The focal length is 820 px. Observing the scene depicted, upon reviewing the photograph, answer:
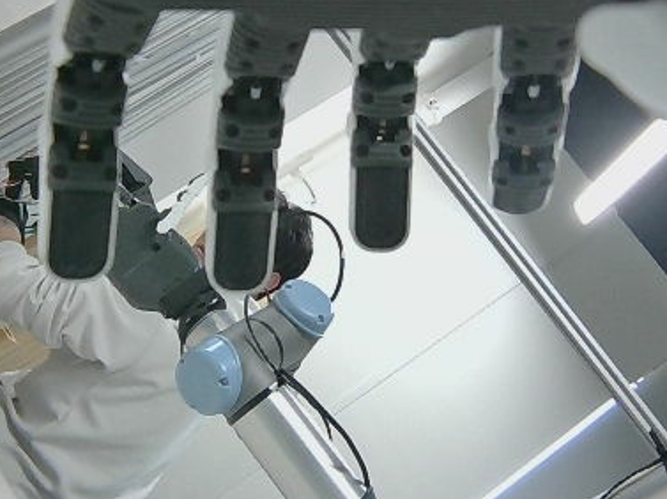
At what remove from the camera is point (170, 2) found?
0.097m

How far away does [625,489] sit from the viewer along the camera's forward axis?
72.9cm

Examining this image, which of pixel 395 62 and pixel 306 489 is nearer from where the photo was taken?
pixel 395 62

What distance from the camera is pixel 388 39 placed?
0.615 feet

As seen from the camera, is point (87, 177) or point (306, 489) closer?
point (87, 177)

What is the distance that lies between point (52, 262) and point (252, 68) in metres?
0.066

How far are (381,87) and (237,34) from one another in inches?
1.42

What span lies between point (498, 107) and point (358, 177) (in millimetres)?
43

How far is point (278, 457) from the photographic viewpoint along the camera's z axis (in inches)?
29.75

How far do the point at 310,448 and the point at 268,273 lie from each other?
0.560 m

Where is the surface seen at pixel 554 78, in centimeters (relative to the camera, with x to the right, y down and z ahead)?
(5.0, -3.9, 18.7)

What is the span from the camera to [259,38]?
18.0cm

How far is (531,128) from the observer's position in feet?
0.637

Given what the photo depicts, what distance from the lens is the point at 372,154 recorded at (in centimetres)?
21.4

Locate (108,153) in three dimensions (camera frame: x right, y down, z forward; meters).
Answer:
(-0.050, -0.022, 0.181)

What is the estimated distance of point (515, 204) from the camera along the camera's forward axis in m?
0.209

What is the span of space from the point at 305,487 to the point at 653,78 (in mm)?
699

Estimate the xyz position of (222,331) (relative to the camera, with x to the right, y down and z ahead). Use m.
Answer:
(-0.109, 0.080, 0.800)

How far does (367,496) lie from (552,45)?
2.082 feet

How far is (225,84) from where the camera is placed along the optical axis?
0.198m
